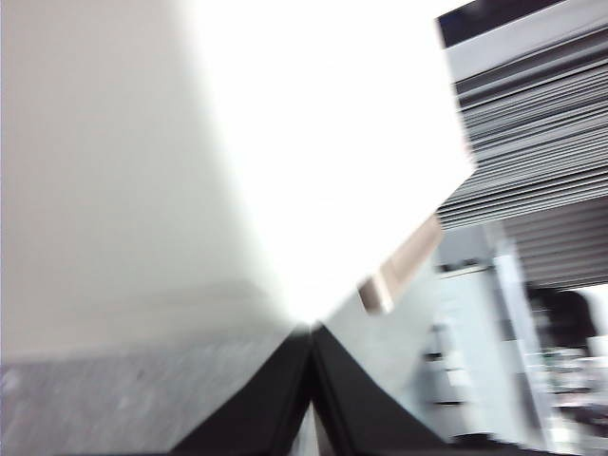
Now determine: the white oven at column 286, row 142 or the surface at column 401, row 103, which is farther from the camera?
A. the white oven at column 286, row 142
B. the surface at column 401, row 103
B
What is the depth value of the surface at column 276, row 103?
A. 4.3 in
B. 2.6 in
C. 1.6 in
A
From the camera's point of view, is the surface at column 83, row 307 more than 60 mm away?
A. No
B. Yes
B
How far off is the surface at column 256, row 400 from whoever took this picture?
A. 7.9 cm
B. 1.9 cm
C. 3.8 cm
A
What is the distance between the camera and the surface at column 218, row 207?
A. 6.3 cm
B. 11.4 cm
B
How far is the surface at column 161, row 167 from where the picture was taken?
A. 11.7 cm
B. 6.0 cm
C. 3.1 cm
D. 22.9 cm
A
